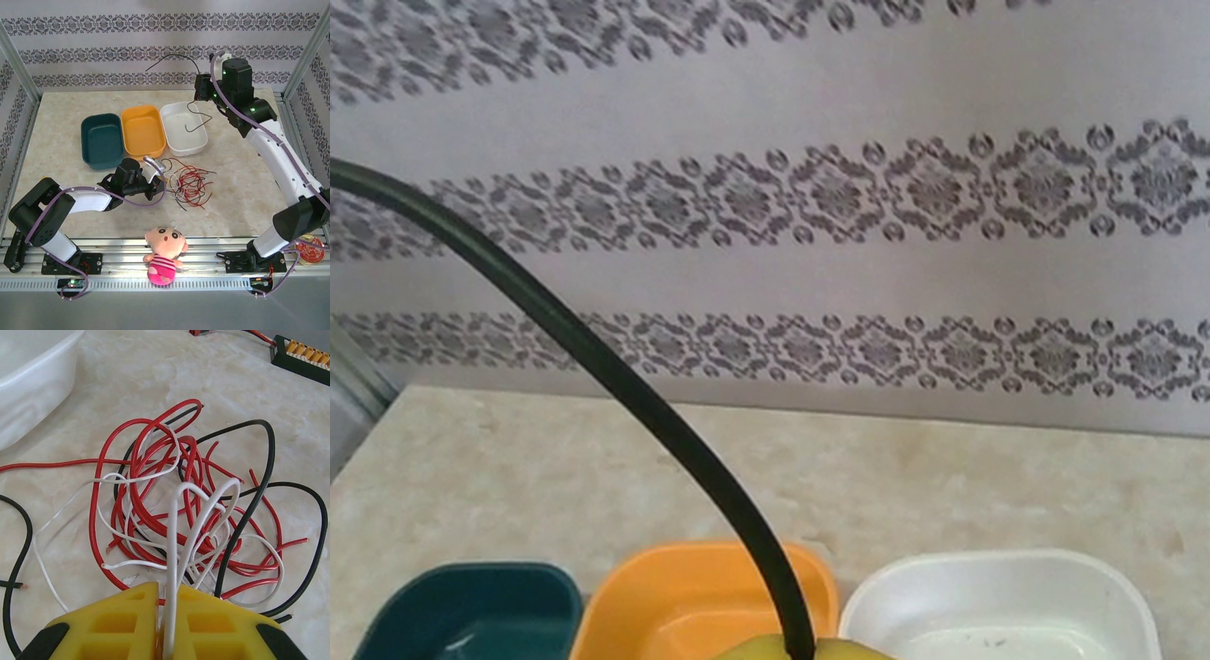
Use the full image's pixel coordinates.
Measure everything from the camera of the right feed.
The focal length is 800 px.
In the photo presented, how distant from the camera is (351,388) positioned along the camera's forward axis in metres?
0.827

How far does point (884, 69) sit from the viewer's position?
0.414 metres

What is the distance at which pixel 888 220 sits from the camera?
482 millimetres

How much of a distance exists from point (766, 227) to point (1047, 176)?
0.177 metres

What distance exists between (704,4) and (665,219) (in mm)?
157

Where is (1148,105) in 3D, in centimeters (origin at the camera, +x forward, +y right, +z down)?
(38.0, 18.1, -10.7)

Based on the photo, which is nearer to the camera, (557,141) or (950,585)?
(950,585)

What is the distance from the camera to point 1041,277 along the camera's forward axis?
1.551 feet

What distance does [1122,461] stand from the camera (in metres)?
0.520

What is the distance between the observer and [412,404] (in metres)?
0.816

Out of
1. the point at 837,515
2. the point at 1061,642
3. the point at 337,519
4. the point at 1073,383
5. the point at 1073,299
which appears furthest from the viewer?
the point at 337,519

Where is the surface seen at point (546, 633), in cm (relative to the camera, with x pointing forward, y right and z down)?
(55.7, -15.9, 21.6)

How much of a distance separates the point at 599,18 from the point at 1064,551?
1.268 ft

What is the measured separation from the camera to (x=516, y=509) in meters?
0.663

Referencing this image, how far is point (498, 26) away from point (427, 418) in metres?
0.450

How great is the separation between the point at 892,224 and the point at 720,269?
13.4cm

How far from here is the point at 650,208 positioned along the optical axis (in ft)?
1.773

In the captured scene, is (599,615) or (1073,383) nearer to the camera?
(599,615)

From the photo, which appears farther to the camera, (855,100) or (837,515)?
(837,515)

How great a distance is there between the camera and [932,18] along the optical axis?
1.269 feet

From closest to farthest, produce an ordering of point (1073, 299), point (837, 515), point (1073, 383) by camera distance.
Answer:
point (1073, 299) → point (1073, 383) → point (837, 515)

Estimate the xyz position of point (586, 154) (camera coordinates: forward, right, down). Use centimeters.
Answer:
(52.5, -11.8, -11.3)

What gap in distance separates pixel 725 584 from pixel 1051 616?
20.6 centimetres
